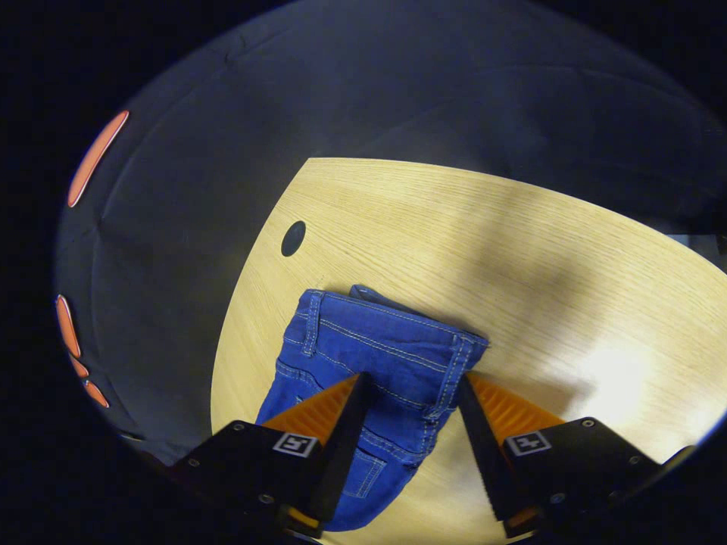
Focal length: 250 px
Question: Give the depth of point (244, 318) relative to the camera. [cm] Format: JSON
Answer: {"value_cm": 35.0}

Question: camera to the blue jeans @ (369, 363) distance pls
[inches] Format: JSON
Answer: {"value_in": 5.9}

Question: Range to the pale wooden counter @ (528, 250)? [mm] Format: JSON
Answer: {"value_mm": 123}

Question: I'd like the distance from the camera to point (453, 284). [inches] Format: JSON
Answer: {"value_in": 5.9}

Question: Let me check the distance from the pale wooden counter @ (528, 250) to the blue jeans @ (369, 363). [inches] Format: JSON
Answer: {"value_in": 5.2}

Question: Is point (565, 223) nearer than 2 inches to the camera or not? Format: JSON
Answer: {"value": false}

